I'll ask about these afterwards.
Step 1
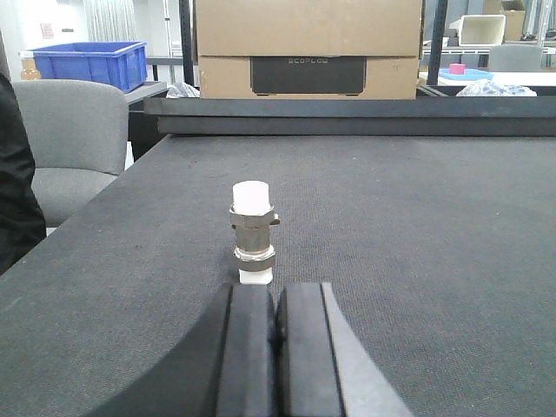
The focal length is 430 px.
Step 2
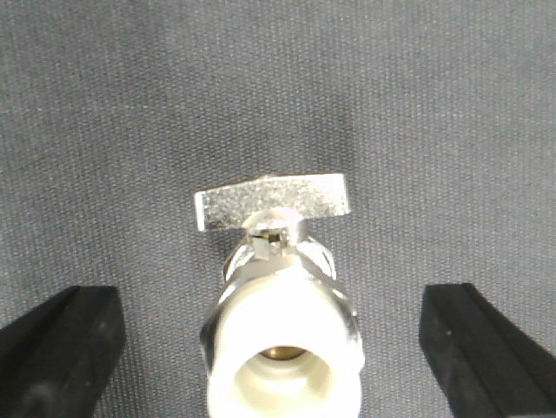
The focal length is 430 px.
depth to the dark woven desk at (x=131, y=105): 0.169 m
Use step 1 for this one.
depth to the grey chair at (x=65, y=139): 1.152 m
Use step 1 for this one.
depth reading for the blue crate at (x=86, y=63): 1.435 m
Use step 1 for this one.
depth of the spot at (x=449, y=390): 0.284 m
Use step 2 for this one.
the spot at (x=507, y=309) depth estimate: 0.179 m
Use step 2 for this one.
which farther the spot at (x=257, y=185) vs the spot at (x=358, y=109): the spot at (x=358, y=109)
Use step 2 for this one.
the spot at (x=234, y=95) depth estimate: 0.171 m
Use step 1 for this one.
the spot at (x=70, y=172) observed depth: 1.162 m
